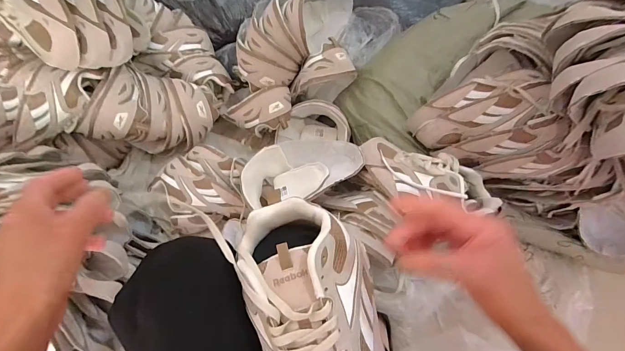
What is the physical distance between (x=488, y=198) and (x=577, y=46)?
0.250 metres

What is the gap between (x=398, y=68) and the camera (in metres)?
0.762

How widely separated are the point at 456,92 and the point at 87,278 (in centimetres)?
70.1

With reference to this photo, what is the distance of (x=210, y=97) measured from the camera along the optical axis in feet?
2.376

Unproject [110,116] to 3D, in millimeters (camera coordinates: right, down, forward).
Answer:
(-409, -119, 606)

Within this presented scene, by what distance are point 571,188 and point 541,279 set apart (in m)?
0.202

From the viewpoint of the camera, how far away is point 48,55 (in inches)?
18.95

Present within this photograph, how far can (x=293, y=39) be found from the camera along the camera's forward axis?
0.702 meters

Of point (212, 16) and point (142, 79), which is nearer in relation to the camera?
point (142, 79)

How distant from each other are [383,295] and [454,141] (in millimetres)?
324

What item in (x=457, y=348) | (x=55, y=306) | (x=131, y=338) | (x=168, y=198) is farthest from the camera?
(x=168, y=198)

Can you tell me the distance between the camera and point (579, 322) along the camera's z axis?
0.583 meters

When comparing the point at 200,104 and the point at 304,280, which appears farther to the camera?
the point at 200,104

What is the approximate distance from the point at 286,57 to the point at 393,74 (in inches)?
10.38

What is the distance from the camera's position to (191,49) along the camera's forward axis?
2.421 ft

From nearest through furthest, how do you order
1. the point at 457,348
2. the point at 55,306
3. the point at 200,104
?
the point at 55,306 < the point at 457,348 < the point at 200,104

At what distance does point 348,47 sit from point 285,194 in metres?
0.458

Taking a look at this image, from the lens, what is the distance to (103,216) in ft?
0.823

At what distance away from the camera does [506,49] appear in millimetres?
604

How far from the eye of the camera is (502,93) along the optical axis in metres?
0.546

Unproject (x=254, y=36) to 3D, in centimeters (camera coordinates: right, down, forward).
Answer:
(-13.0, -31.0, 68.0)

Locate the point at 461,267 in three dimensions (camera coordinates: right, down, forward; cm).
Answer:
(10.6, 6.6, 22.8)
